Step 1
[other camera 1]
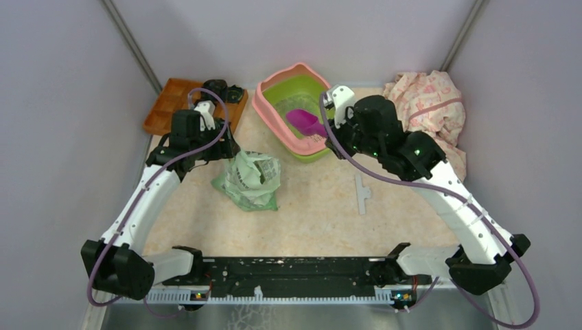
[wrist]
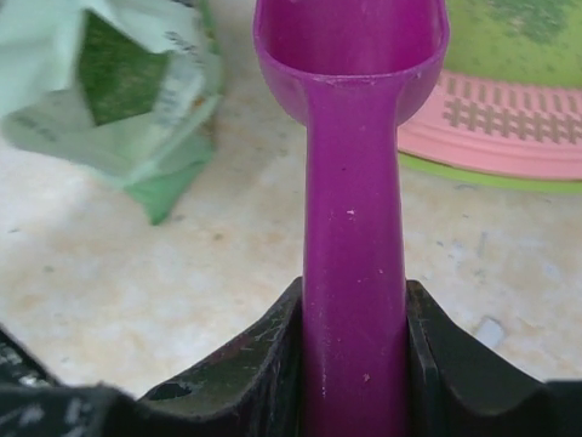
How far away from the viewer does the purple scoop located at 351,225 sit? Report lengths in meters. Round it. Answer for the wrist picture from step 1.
It's 0.12 m away.

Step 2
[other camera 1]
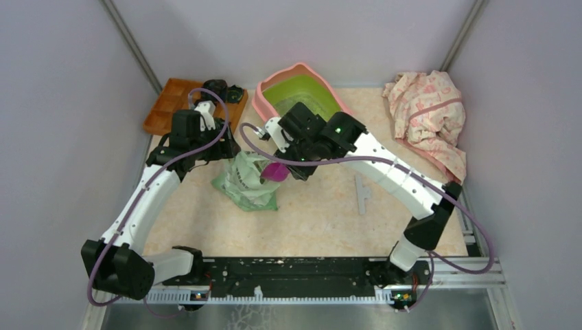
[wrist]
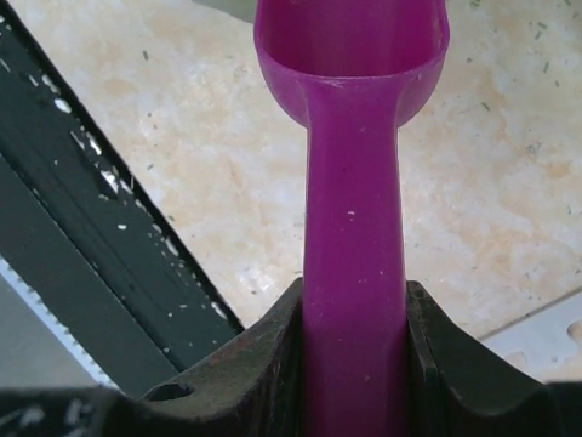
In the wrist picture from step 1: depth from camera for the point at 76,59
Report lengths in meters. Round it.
0.32 m.

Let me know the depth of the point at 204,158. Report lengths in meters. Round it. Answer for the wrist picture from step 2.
I'd estimate 0.40 m.

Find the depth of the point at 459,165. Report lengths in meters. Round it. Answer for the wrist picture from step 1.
0.38 m or so.

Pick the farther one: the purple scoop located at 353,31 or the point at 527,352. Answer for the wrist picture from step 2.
the point at 527,352

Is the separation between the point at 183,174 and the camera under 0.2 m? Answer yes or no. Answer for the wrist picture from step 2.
no

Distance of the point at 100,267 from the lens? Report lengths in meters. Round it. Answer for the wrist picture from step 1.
0.49 m from the camera.

